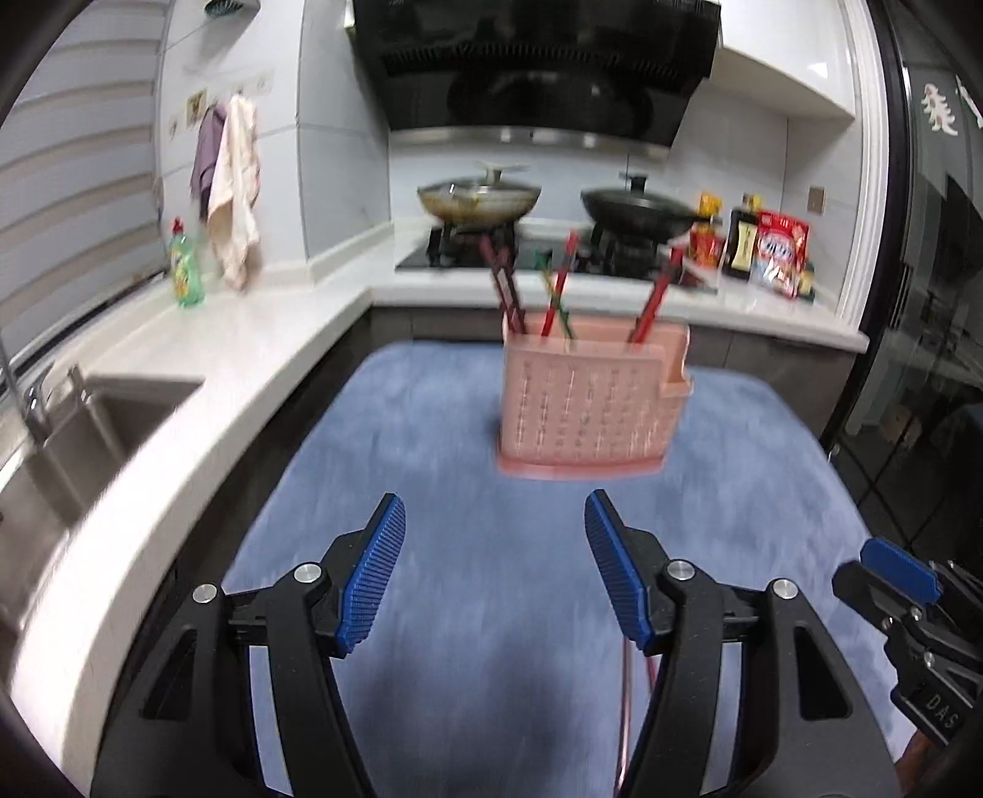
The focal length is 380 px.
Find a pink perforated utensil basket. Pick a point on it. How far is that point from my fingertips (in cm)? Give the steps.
Where the fingertips would meet: pixel (491, 496), depth ≈ 13.1 cm
Pink perforated utensil basket: pixel (591, 406), depth ≈ 32.6 cm
Forward = object depth - fingertip depth = 32.6 - 13.1 = 19.5 cm
Right of the fingertips ≈ 8.8 cm
Down from the fingertips ≈ -2.8 cm
Straight-line distance = sqrt(forward^2 + right^2 + down^2) = sqrt(19.5^2 + 8.8^2 + (-2.8)^2) = 21.6 cm
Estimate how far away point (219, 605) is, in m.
0.055
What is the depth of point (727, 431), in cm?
43.6
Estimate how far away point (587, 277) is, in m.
0.771
